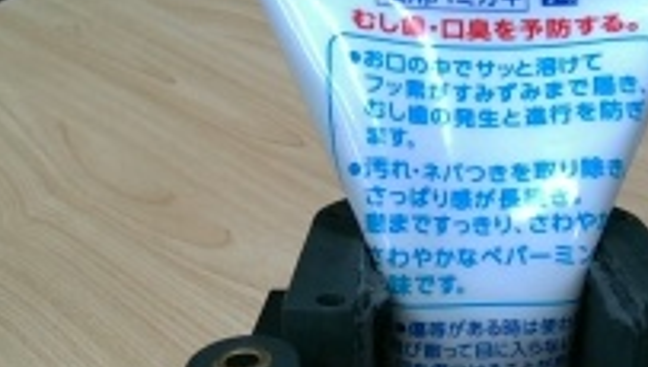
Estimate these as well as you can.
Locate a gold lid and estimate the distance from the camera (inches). No gold lid in view, so I can't say.
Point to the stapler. I can't find the stapler in this picture.
At what distance from the camera does the spot at (515, 298) appear? ~3.2 in.
Give the pixel coordinates of an upright toothpaste tube. (474, 167)
